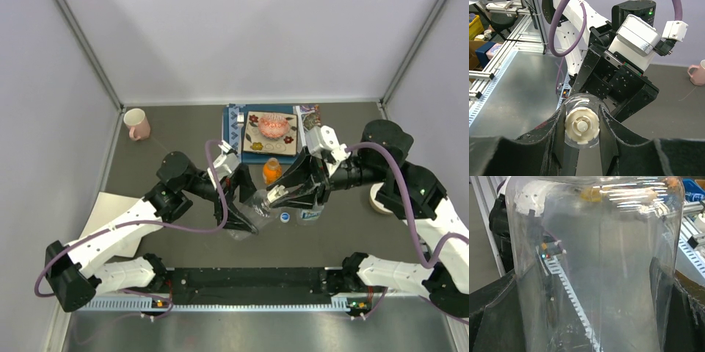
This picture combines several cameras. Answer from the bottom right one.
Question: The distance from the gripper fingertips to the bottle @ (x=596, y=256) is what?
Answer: I estimate 7.0 centimetres.

